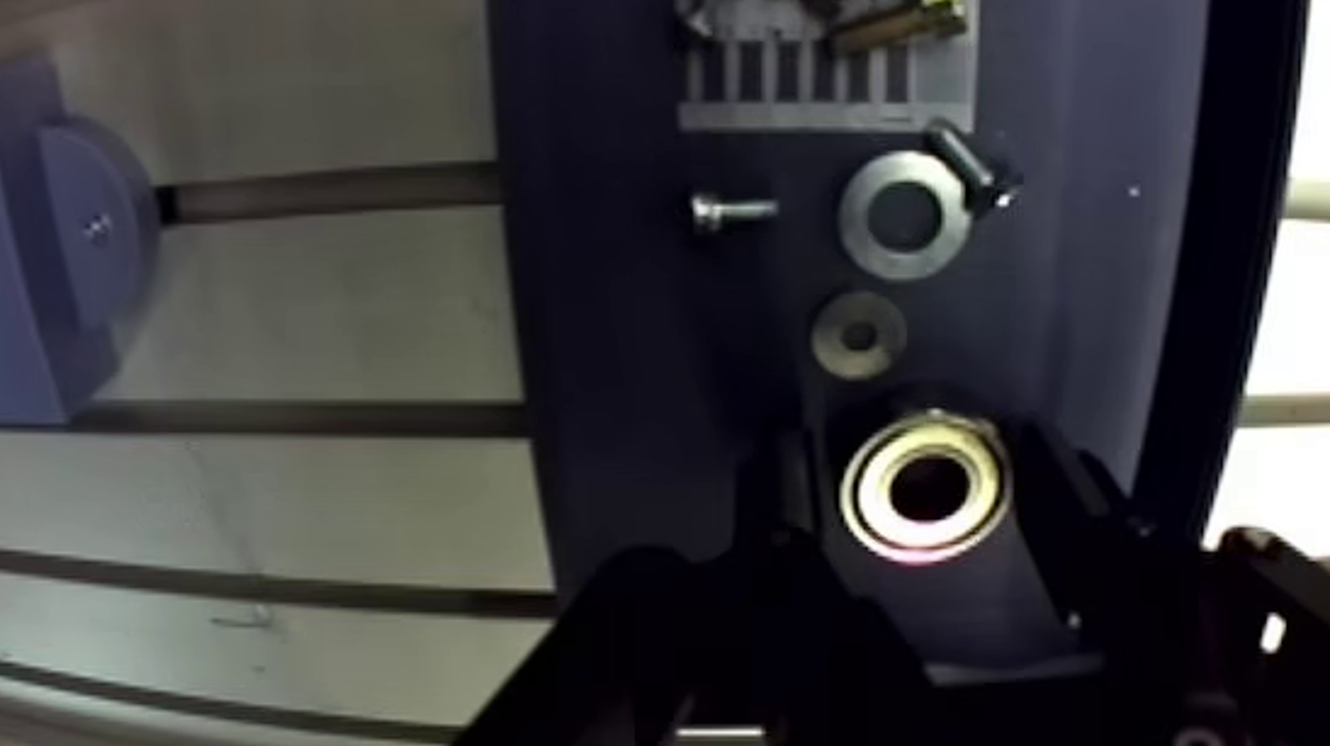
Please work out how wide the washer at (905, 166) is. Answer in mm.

23 mm

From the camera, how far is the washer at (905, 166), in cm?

15.4 cm

